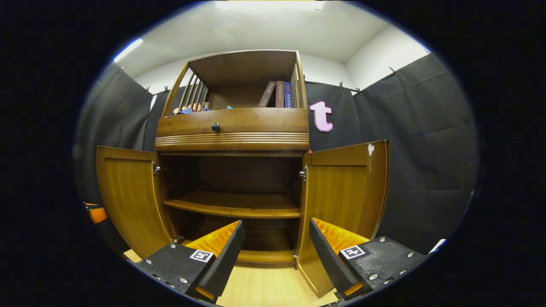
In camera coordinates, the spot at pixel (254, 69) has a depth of 67 cm.
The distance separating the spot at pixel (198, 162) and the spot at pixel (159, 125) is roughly 42 cm.
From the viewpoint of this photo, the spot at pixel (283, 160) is 83 cm away.
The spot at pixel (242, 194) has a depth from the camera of 71 cm.
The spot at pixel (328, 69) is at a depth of 189 cm.
